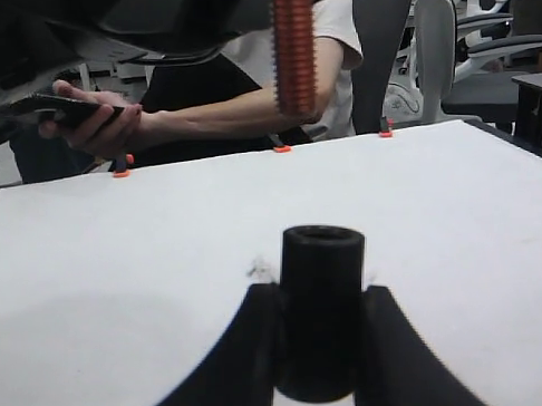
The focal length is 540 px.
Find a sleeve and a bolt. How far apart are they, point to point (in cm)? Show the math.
Sleeve: at (321, 273), depth ≈ 10.5 cm
Bolt: at (293, 28), depth ≈ 9.1 cm
Difference in the image plane ≈ 4.4 cm
Depth difference = 10.5 - 9.1 = 1.4 cm
Total distance = √(difference in the image plane² + depth difference²) = √(4.4² + 1.4²) = 4.6 cm
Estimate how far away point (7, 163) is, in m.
2.052
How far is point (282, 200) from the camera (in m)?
0.561
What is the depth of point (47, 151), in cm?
173.8
